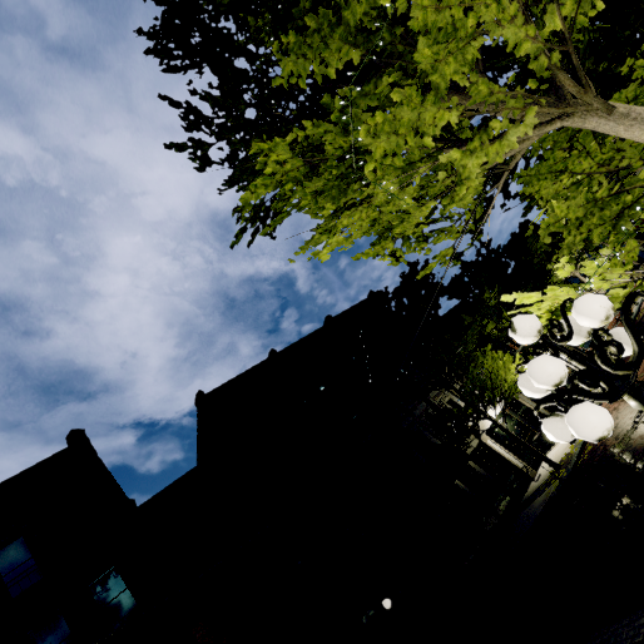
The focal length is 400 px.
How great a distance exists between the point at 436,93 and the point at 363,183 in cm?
105

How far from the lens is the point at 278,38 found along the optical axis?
4728mm

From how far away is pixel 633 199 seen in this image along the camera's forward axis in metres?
4.28

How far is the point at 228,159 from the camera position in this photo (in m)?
7.04

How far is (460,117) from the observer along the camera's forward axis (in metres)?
3.62

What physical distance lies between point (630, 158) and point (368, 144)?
2966 millimetres

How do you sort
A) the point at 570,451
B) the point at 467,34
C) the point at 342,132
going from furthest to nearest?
1. the point at 570,451
2. the point at 342,132
3. the point at 467,34

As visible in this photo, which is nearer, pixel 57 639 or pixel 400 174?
pixel 400 174

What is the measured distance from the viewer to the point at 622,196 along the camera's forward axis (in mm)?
4381

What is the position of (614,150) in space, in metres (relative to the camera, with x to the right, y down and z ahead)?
(3.23, -1.90, 4.55)

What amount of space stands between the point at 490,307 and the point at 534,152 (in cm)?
2121

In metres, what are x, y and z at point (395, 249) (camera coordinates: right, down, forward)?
(1.17, -1.17, 6.49)

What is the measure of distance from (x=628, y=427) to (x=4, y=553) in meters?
21.6

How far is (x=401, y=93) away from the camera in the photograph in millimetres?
3508

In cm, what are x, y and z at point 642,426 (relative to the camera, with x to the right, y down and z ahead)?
(977, 318, 1273)

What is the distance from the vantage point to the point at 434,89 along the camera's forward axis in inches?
139

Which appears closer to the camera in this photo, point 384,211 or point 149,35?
point 384,211

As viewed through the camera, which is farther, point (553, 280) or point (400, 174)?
point (553, 280)

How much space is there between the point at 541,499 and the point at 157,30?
19.7 m

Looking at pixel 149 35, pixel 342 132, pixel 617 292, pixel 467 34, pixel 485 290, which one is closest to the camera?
pixel 467 34

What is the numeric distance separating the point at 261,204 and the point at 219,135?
5.64ft

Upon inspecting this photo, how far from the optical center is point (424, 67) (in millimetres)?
3459

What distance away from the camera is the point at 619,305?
4.67 metres
